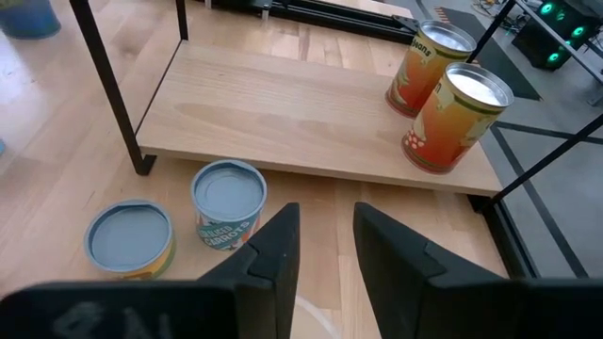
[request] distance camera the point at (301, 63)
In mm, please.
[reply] The point at (301, 63) has a depth from the camera of 431 millimeters.
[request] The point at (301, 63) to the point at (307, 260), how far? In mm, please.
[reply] The Euclidean distance from the point at (301, 63) to the point at (307, 260) measures 273 millimeters.
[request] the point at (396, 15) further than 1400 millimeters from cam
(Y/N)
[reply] N
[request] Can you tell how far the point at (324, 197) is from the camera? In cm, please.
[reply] The range from the camera to the point at (324, 197) is 35.0 centimeters.
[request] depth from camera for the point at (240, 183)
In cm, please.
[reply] The point at (240, 183) has a depth from the camera of 27.7 centimeters.
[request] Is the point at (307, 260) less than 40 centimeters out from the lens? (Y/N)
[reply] Y
